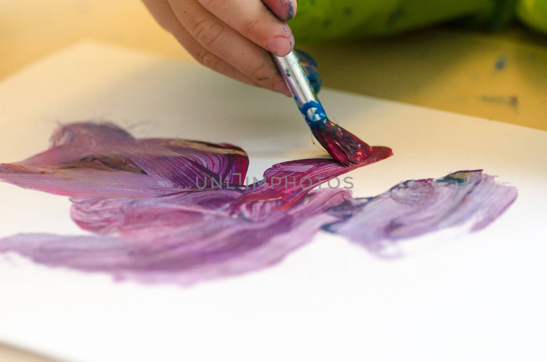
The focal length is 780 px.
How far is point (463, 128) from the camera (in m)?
0.289
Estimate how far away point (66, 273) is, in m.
0.235
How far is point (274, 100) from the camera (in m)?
0.325
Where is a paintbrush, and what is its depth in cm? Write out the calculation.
Location: (318, 115)
Endpoints: (274, 54), (356, 163)
Apparent size = √((356 − 274)² + (163 − 54)²) = 136 px
Physical size ≈ 4.8 cm
Distance from the camera = focal length × physical size ÷ apparent size = 780 × 4.8 ÷ 136 = 27.5 cm
